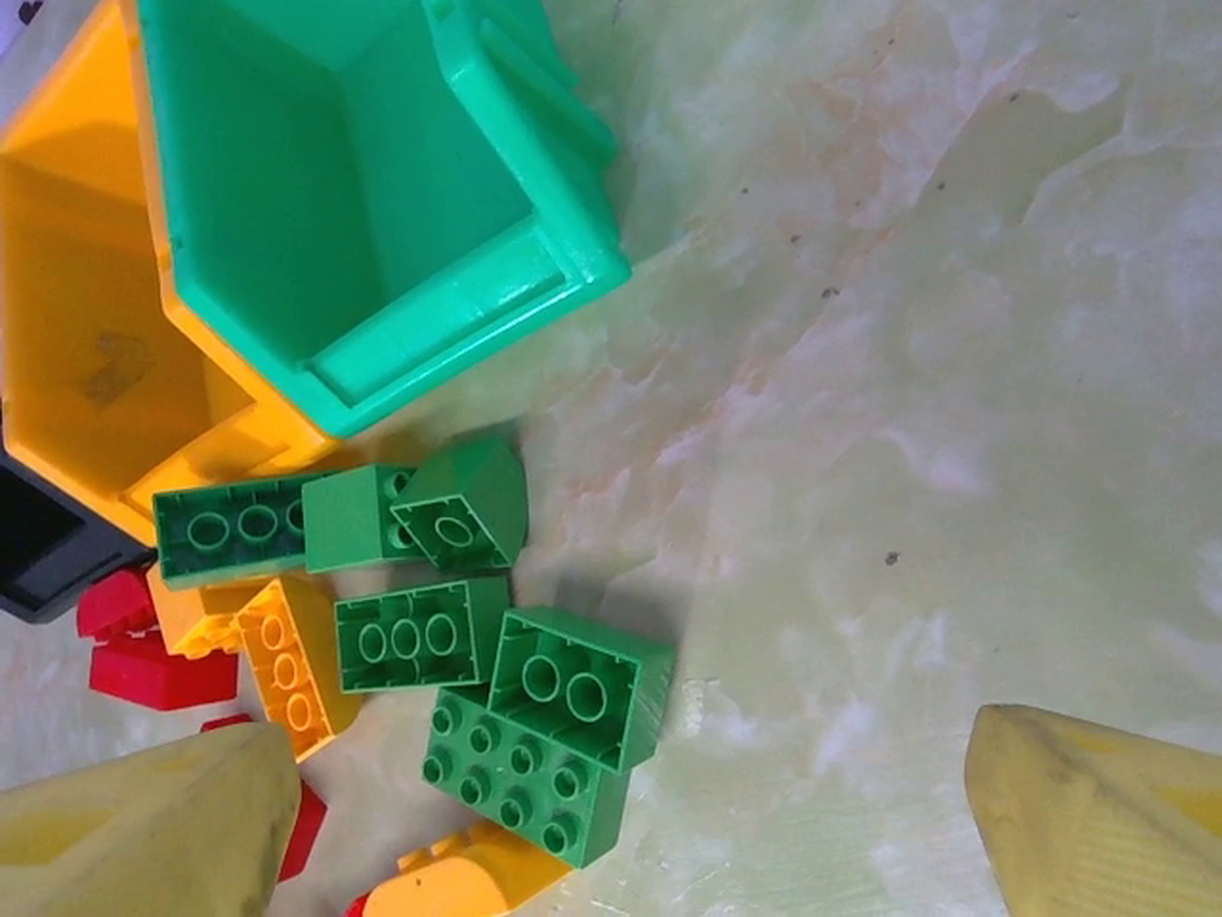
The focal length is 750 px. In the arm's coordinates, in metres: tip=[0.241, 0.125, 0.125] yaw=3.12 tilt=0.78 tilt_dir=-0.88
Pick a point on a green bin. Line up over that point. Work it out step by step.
Green bin: at (476, 316)
Where the gripper would land: (873, 646)
Offset right in the image ≈ -0.096 m
Offset up in the image ≈ 0.094 m
Image right, in the arm's axes = (cos(yaw), sin(yaw)) = (cos(3.12), sin(3.12)) = (-1.000, 0.022)
Image up, in the arm's axes = (-sin(yaw), cos(yaw)) = (-0.022, -1.000)
Move = offset right × image right + offset up × image up = -0.096 × (-1.000, 0.022) + 0.094 × (-0.022, -1.000) = (0.094, -0.096) m
Goal = tip + move = (0.241, 0.125) + (0.094, -0.096) = (0.335, 0.029) m
Distance to move = √(0.094² + (-0.096)²) = 0.134 m
Already lined up (within 0.02 m)? 0.134 ≥ 0.02, so no
